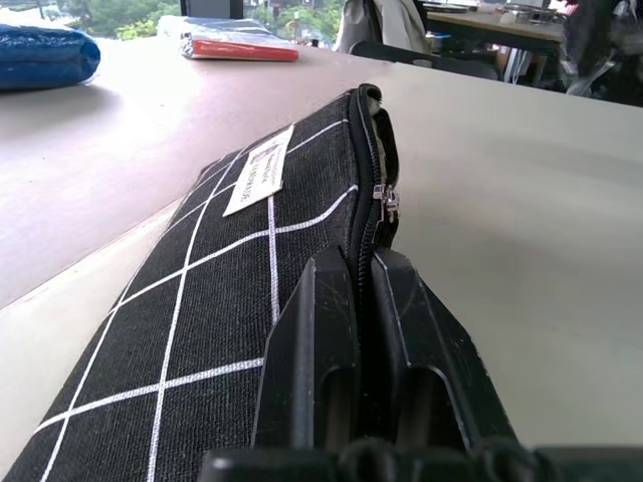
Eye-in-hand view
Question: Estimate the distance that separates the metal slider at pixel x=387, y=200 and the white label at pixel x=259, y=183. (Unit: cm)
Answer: 6.6 cm

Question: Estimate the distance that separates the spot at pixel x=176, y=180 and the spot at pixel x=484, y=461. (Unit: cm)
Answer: 26.1 cm

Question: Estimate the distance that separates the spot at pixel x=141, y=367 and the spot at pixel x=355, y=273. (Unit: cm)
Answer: 7.0 cm

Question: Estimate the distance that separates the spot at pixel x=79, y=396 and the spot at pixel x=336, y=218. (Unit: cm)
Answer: 9.5 cm

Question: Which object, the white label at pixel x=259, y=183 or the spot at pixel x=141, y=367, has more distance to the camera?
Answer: the white label at pixel x=259, y=183

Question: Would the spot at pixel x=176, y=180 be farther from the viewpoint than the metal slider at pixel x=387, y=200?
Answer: yes

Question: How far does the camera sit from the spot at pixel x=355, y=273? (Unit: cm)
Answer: 9.3 cm

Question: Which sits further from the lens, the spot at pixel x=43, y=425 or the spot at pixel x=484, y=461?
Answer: the spot at pixel x=43, y=425

